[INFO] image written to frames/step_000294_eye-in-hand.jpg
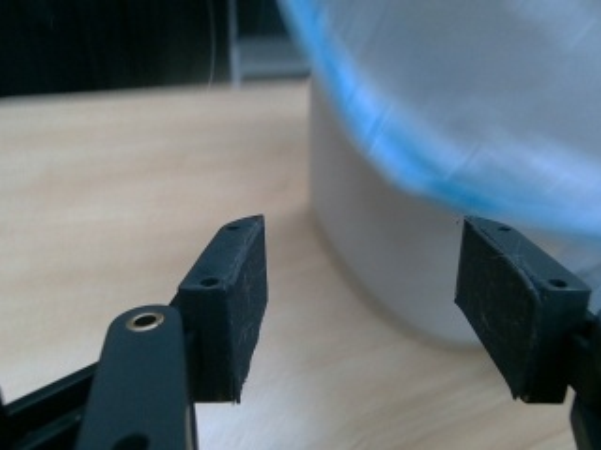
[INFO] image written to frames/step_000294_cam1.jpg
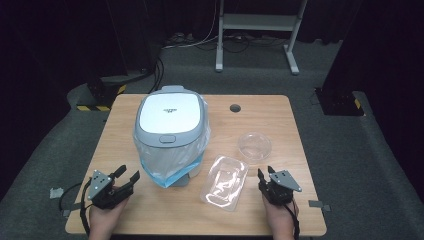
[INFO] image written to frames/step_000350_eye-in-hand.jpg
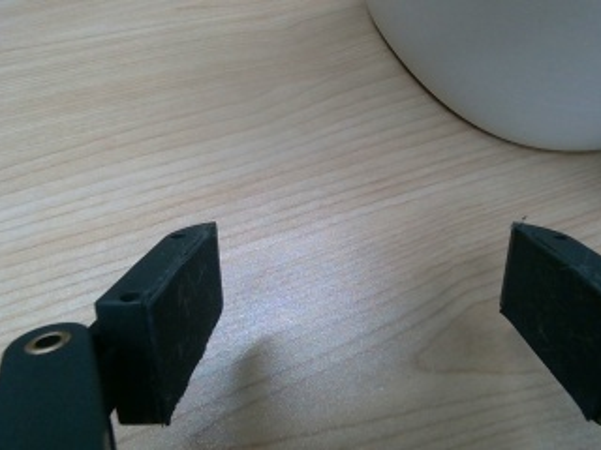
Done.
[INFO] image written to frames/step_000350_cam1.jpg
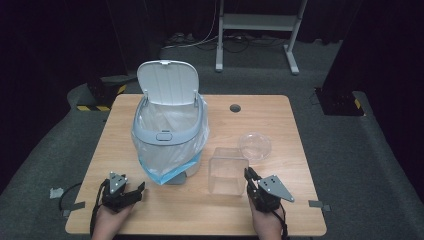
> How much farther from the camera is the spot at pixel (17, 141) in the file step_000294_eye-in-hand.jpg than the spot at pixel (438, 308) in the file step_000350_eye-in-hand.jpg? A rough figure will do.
10 inches
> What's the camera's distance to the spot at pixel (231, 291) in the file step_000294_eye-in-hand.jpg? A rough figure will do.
about 3 inches
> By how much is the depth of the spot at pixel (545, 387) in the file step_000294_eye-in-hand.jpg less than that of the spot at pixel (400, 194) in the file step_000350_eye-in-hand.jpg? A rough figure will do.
3 inches
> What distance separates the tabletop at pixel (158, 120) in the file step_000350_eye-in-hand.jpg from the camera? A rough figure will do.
about 7 inches
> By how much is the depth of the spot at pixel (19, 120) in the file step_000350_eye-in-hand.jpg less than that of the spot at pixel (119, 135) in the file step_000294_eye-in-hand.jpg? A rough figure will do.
8 inches
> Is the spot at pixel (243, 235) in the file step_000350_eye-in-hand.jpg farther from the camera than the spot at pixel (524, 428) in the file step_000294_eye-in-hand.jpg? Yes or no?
no
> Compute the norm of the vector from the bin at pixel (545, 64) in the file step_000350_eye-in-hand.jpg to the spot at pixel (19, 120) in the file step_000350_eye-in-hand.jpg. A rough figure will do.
about 8 inches
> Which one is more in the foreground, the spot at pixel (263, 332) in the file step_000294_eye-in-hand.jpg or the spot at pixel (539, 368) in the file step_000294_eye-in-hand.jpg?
the spot at pixel (539, 368) in the file step_000294_eye-in-hand.jpg
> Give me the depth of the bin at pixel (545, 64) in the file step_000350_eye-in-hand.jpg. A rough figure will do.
about 5 inches
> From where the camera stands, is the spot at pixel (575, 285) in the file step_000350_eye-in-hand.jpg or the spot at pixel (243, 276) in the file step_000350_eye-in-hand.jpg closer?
the spot at pixel (575, 285) in the file step_000350_eye-in-hand.jpg
